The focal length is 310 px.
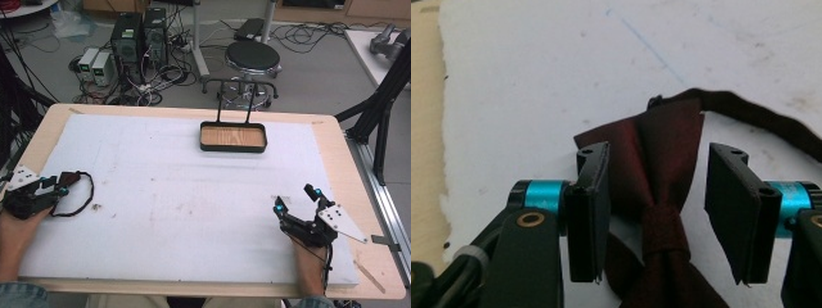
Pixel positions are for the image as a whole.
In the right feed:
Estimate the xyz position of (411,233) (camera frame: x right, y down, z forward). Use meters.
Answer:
(-0.101, 0.039, 0.156)

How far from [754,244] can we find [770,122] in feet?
0.320

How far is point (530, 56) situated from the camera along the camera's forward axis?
217 millimetres

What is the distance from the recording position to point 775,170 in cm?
13.6

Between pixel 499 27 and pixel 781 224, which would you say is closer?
pixel 781 224

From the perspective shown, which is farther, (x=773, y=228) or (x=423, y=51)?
(x=423, y=51)

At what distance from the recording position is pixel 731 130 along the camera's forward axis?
153mm

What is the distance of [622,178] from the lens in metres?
0.114

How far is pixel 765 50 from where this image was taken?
189 millimetres

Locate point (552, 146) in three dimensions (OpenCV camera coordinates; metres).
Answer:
(-0.032, -0.004, 0.161)

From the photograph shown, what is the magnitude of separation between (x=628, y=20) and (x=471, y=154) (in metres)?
0.147

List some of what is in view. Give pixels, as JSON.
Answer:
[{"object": "dark red bow tie", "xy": [662, 197]}]

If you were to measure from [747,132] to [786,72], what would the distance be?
0.055 m

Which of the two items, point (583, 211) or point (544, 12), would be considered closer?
point (583, 211)

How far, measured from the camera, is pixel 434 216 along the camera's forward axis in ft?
0.524

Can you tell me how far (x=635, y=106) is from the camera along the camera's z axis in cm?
17.2

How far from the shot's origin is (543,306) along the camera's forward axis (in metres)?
0.045

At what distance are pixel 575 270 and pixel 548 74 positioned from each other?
15.2 centimetres
